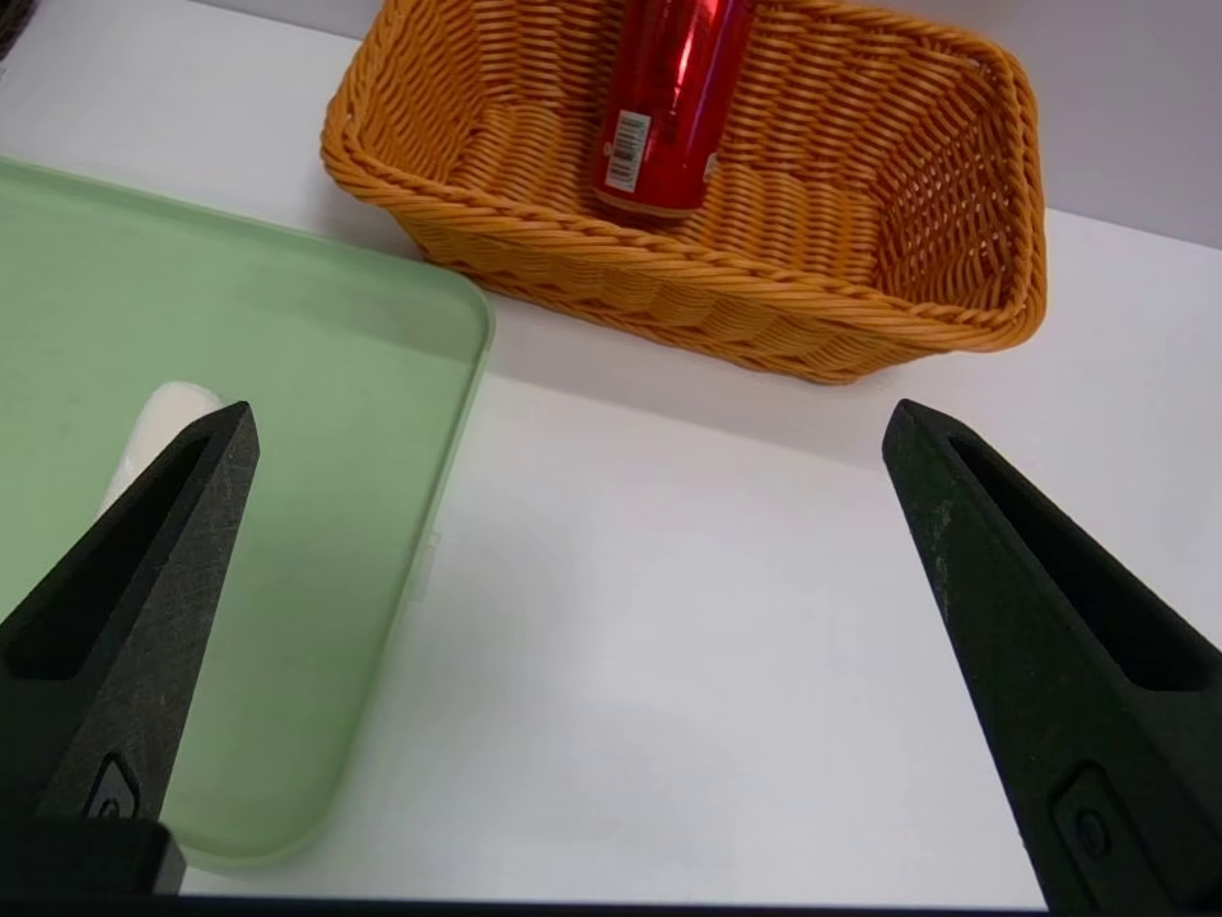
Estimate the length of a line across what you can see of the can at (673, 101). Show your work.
Actual span ≈ 5.5 cm
Edges: (611, 85), (727, 116)
Span in the image = √((727 − 611)² + (116 − 85)²) = 120 px
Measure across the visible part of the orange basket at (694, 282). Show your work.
Actual span ≈ 29.0 cm
Edges: (345, 192), (1043, 192)
Span in the image = 1043 − 345 = 698 px
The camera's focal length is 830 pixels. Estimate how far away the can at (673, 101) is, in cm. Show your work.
Distance = focal length × actual span / span in the image = 830 × 5.5 / 120 = 38.0 cm
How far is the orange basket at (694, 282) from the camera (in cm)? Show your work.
Distance = focal length × actual span / span in the image = 830 × 29.0 / 698 = 34.5 cm
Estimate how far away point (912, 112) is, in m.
0.416
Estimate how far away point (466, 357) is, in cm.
38.9
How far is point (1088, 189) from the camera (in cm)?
45.9
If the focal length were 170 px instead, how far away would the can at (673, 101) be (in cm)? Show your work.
Distance = focal length × actual span / span in the image = 170 × 5.5 / 120 = 7.8 cm
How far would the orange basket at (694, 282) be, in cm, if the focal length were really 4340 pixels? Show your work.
Distance = focal length × actual span / span in the image = 4340 × 29.0 / 698 = 180.3 cm
